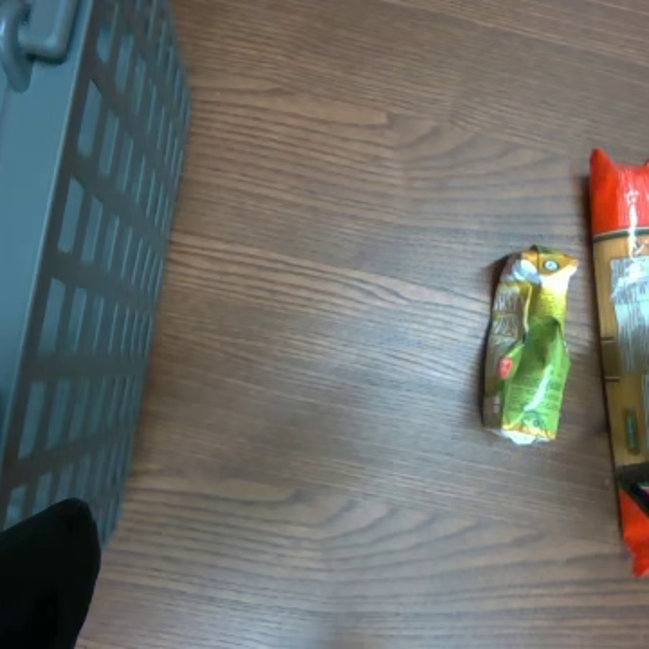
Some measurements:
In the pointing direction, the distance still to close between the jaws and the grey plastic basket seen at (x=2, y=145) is 11cm.
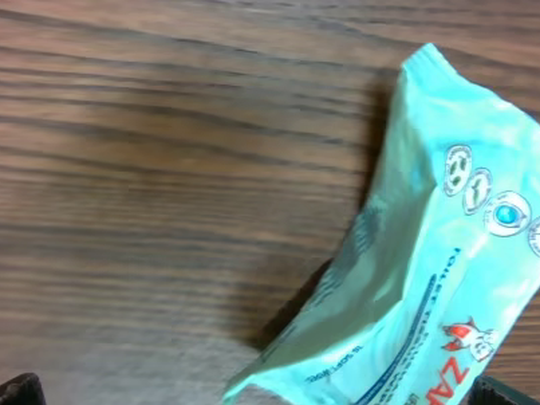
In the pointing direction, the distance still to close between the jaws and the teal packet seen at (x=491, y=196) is 4cm.
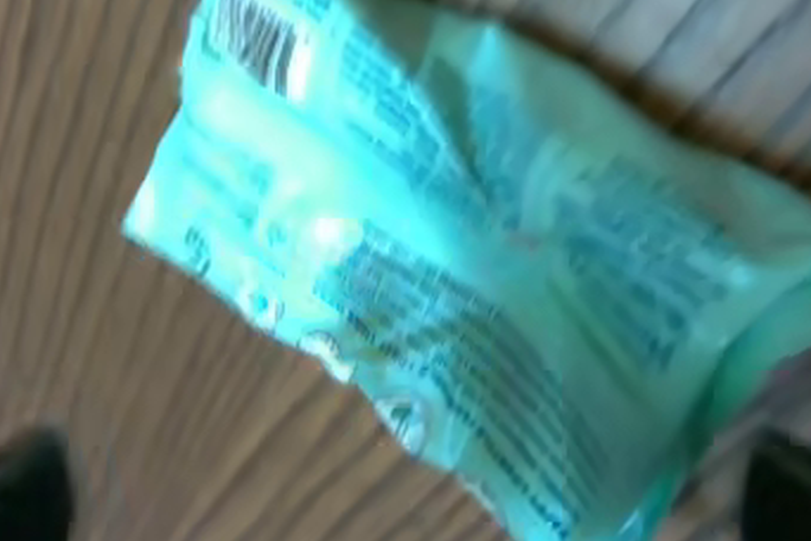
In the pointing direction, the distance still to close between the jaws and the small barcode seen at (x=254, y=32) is 5cm.
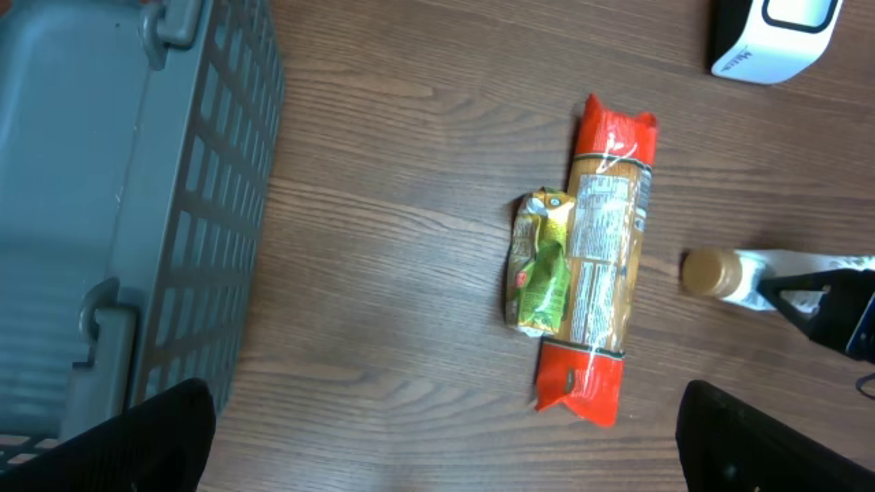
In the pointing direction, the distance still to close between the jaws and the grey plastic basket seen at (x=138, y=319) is 7cm.
